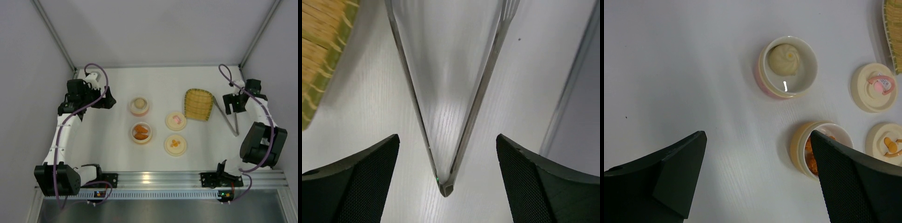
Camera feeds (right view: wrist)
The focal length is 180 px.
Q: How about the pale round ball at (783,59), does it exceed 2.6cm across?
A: Yes.
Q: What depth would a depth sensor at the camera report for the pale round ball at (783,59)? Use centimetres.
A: Roughly 33.0cm.
